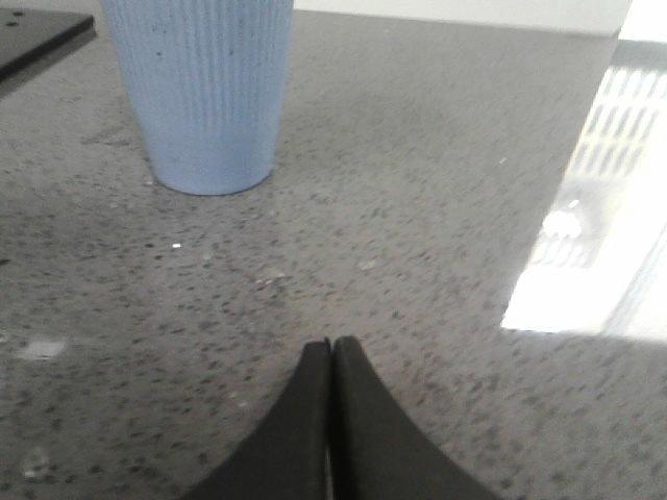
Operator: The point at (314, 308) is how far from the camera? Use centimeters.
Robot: Approx. 17.8 centimeters.
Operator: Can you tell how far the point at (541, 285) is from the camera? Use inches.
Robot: Approx. 7.8 inches.
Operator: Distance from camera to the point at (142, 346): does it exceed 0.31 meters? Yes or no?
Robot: No.
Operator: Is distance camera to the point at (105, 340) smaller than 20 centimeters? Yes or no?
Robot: Yes.
